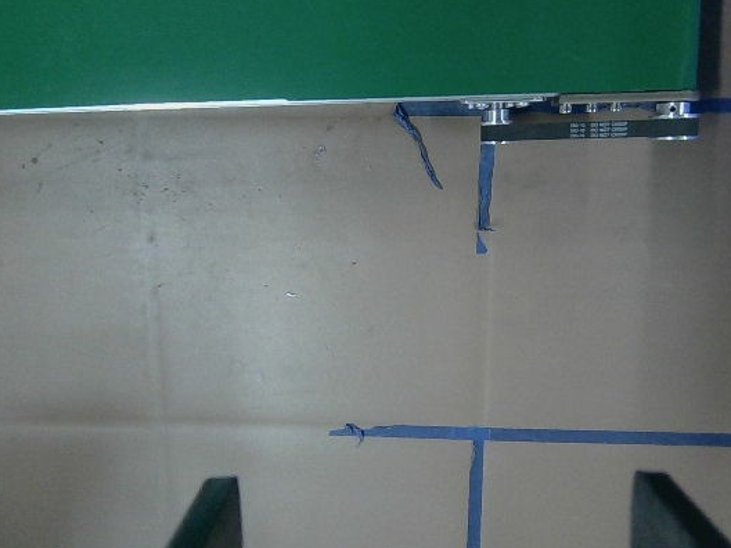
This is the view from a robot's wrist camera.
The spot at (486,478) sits 19.5 inches from the camera.
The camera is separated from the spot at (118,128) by 18.4 inches.
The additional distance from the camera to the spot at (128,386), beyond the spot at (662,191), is 2.7 inches.
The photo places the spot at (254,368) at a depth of 19.5 inches.
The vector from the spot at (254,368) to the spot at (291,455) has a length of 3.0 inches.
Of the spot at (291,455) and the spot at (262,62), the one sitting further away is the spot at (291,455).
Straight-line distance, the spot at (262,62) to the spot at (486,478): 13.4 inches.
